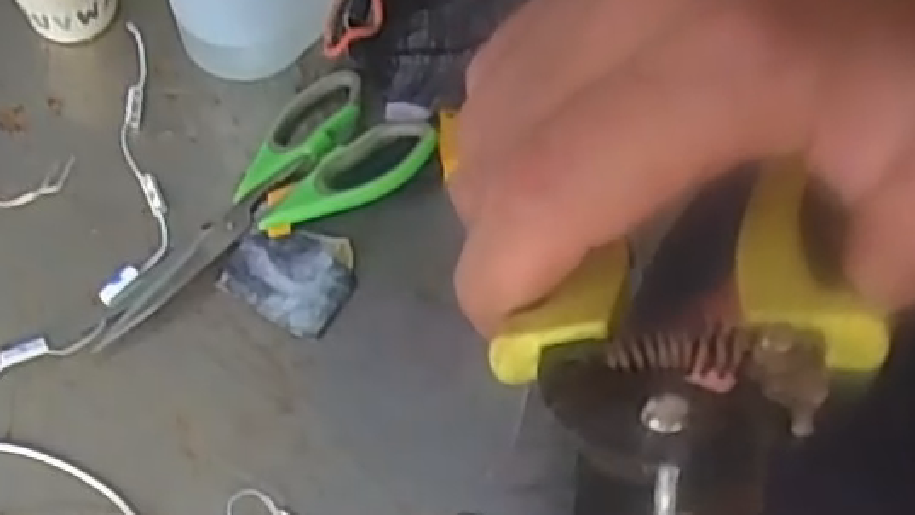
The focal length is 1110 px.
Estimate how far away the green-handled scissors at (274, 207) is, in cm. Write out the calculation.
Opposite edges: (96, 333), (435, 148)
Real span across the view ≈ 22.1 cm
Span in the image = √((435 - 96)² + (333 - 148)²) = 386 px
Distance = focal length · real span / span in the image = 1110 · 22.1 / 386 = 63.6 cm
